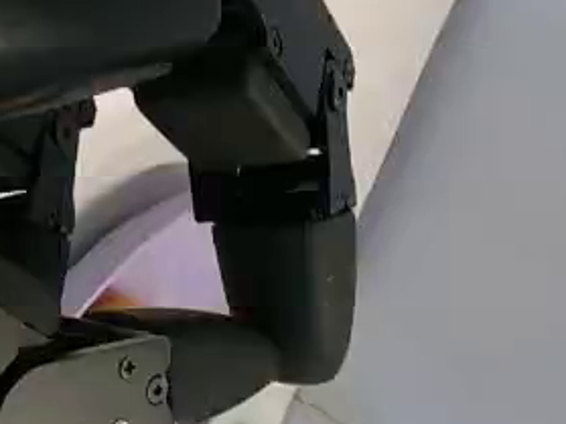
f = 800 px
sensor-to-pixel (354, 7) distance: 420 mm
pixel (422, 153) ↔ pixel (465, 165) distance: 33 mm
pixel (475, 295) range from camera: 576 mm
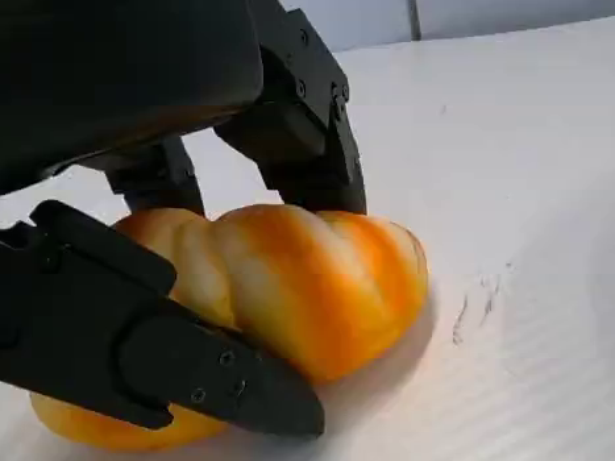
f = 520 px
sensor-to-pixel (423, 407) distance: 131 mm
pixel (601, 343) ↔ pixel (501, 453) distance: 44 mm
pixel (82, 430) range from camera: 127 mm
